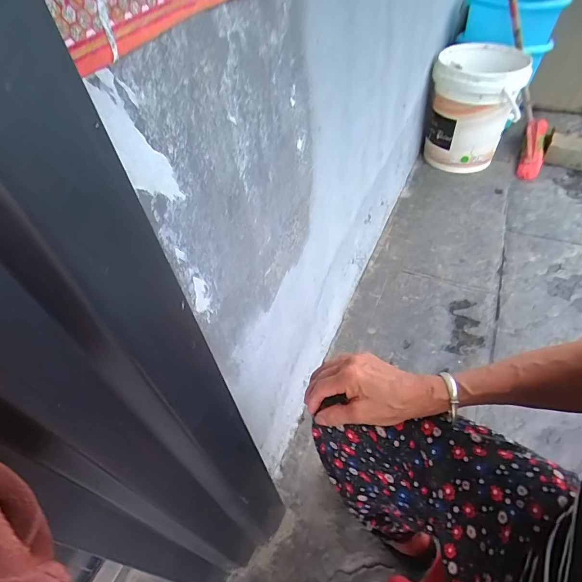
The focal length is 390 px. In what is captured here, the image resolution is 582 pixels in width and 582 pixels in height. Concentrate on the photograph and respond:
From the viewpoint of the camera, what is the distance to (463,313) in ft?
3.413

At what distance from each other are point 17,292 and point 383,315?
0.939m

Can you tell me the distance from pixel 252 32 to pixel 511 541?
56.3 cm

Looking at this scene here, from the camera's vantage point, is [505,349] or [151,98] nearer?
[151,98]

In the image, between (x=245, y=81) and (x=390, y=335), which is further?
(x=390, y=335)

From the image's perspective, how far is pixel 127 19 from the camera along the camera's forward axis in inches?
9.80

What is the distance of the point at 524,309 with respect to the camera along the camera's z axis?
3.390ft

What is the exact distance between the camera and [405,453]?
16.42 inches

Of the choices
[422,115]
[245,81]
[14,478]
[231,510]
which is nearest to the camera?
[14,478]

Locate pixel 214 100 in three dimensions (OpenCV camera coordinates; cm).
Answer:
(-6.9, -17.1, 34.4)

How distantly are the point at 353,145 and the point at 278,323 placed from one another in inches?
19.25

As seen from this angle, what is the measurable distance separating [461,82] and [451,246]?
540mm

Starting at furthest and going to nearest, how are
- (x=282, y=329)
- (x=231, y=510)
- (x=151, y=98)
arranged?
1. (x=282, y=329)
2. (x=231, y=510)
3. (x=151, y=98)

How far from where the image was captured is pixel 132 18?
0.252 m

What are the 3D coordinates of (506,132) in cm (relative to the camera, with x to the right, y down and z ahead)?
(77.8, -57.1, 138.9)

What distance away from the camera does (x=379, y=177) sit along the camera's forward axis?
3.358 ft

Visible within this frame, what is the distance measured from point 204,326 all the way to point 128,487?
166mm

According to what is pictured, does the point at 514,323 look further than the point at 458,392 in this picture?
Yes

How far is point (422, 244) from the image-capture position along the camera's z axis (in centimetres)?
120.7

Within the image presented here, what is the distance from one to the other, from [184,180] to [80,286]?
0.510ft

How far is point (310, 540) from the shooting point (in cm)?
72.2

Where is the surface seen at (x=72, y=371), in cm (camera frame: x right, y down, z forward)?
(-13.8, 5.1, 24.4)

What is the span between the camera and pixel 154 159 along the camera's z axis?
30.1cm
